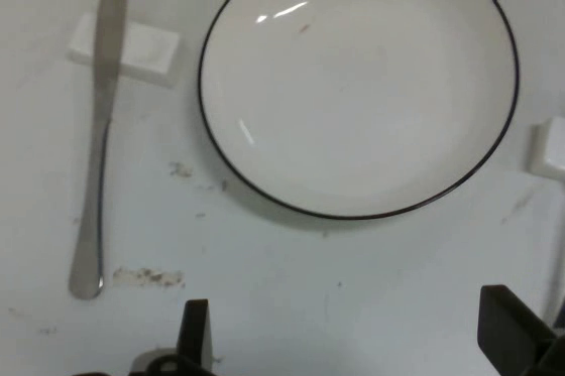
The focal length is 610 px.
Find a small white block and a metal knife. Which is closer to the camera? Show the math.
Small white block: pixel (548, 160), depth ≈ 34.5 cm
Metal knife: pixel (86, 276), depth ≈ 38.1 cm
Comparison: 34.5 < 38.1
Closer: small white block
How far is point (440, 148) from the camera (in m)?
0.363
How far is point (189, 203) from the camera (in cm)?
38.5
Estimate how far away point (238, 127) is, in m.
0.375
